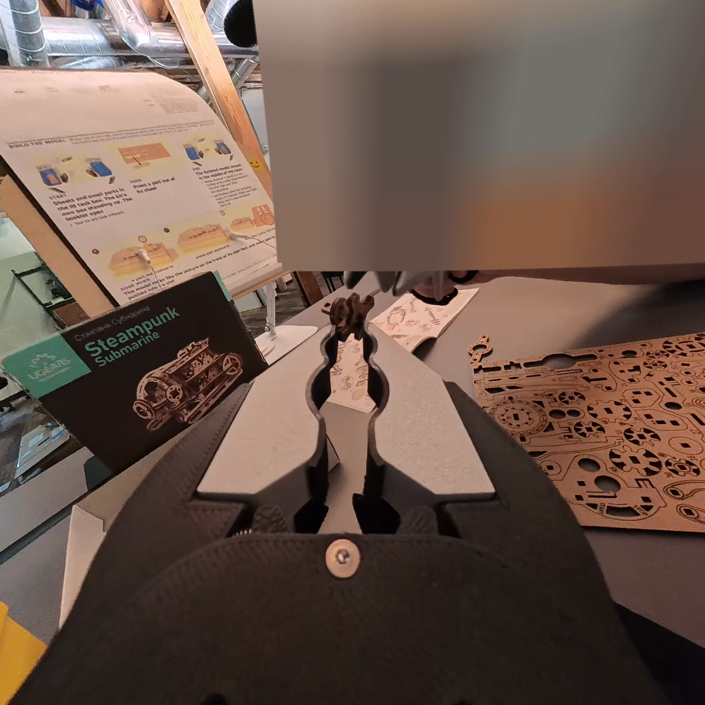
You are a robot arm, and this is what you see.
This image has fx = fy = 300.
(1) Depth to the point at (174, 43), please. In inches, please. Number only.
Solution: 96.4
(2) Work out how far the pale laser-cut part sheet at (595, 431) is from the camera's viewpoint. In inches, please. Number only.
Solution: 7.8
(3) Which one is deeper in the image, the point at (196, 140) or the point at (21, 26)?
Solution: point at (21, 26)
